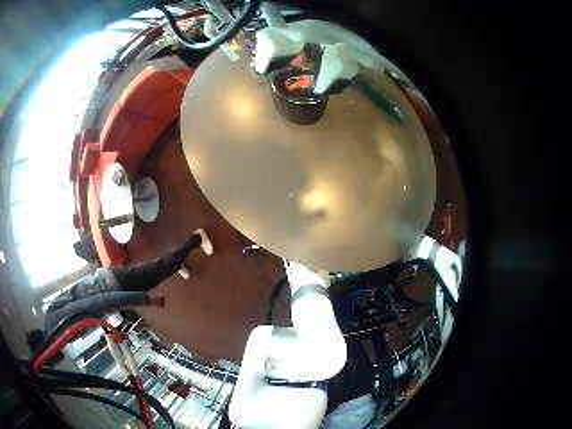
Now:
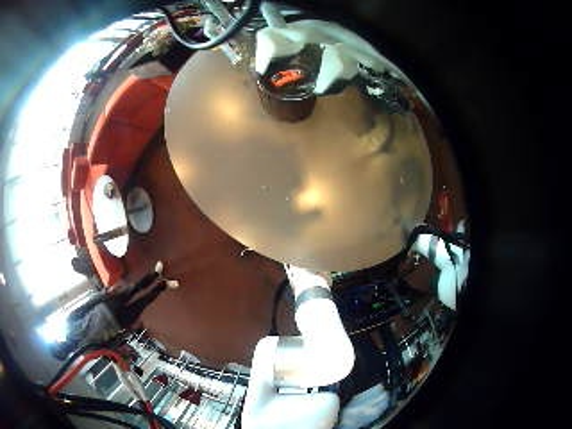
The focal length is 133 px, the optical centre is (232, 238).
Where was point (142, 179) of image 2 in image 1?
[151, 169]
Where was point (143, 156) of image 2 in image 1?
[155, 147]
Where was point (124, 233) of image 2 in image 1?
[129, 220]
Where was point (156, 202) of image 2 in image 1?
[163, 193]
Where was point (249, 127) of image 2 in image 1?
[262, 127]
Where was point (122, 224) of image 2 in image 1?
[128, 211]
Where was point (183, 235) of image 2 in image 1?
[187, 227]
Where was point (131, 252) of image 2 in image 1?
[134, 240]
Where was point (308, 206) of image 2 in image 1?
[313, 207]
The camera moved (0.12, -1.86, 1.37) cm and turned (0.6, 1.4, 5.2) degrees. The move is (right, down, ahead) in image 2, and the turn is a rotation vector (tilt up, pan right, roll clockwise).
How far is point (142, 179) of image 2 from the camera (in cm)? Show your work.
In image 1: (151, 169)
Lens distortion: too large to triangulate
Depth ≈ 130.2 cm
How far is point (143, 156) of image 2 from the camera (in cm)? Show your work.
In image 1: (155, 147)
Lens distortion: too large to triangulate
Depth ≈ 120.4 cm
